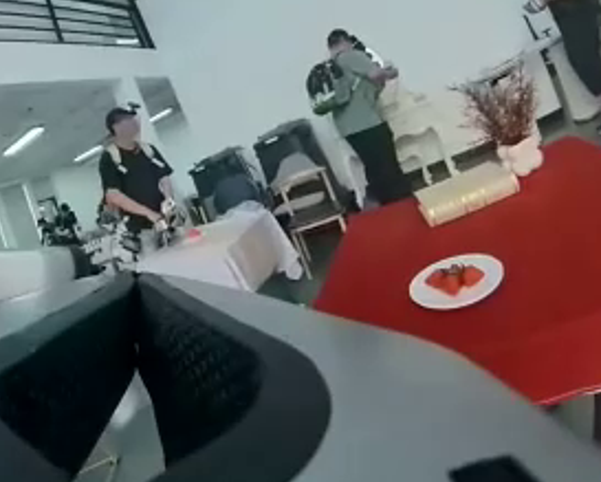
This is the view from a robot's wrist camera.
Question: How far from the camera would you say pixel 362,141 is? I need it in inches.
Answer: 113.7

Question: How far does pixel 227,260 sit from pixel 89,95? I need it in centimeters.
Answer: 316.4

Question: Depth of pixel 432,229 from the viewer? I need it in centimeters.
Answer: 83.3

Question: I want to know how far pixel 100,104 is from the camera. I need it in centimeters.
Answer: 354.5

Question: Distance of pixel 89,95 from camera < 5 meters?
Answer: Yes

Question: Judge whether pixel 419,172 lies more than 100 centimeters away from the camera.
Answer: Yes

